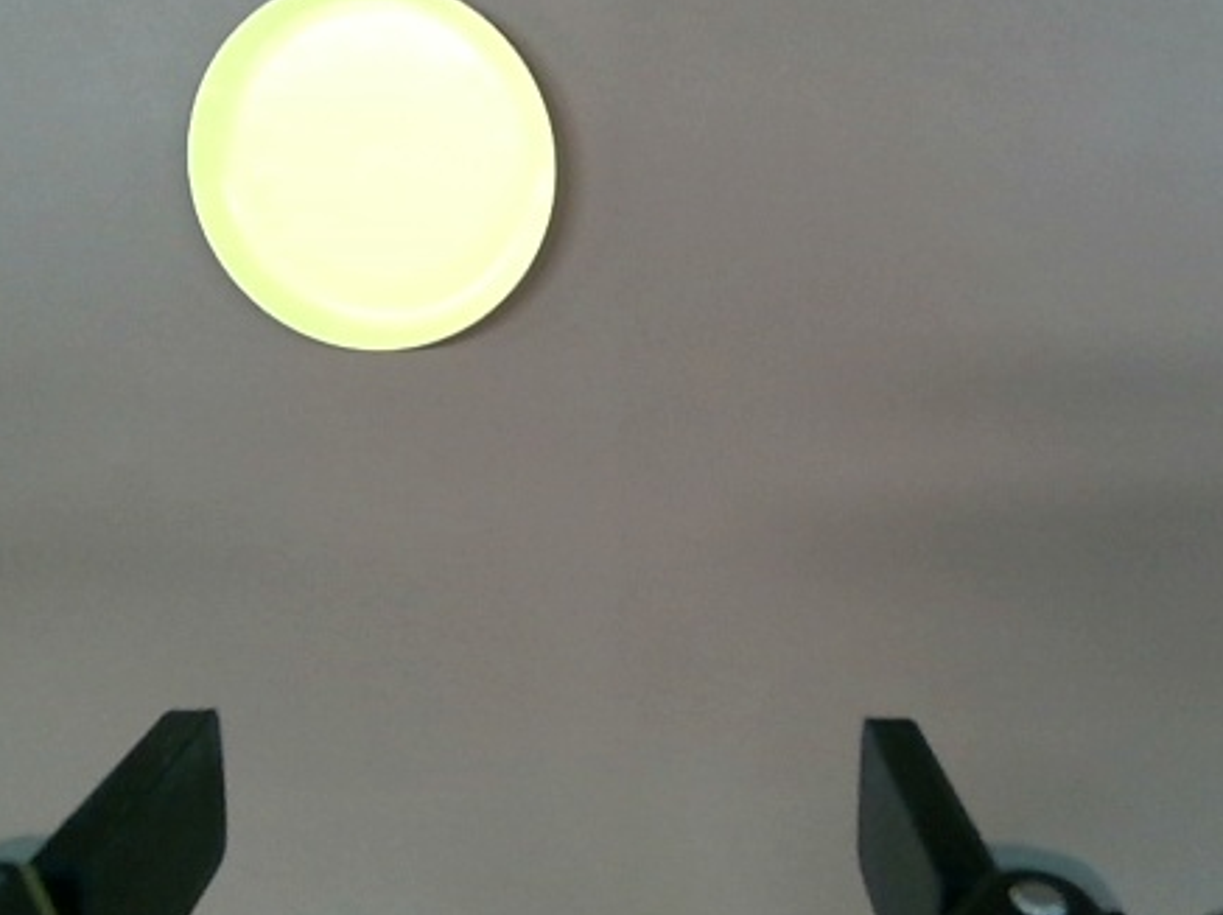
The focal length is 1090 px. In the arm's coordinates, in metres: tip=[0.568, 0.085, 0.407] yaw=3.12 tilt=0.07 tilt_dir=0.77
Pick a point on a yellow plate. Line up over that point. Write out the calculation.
Yellow plate: pixel (373, 149)
Where the gripper would land: (636, 337)
Gap right in the picture ≈ -0.129 m
Gap up in the picture ≈ 0.097 m
Picture right, in the arm's axes = (cos(yaw), sin(yaw)) = (cos(3.12), sin(3.12)) = (-1.000, 0.022)
Picture up, in the arm's axes = (-sin(yaw), cos(yaw)) = (-0.022, -1.000)
Move = gap right · picture right + gap up · picture up = -0.129 · (-1.000, 0.022) + 0.097 · (-0.022, -1.000) = (0.127, -0.100) m
Target = tip + move = (0.568, 0.085) + (0.127, -0.100) = (0.695, -0.015) m
Length of the move = √(0.127² + (-0.100)²) = 0.162 m
Lined up to begin with (within 0.02 m)? 0.162 ≥ 0.02, so no
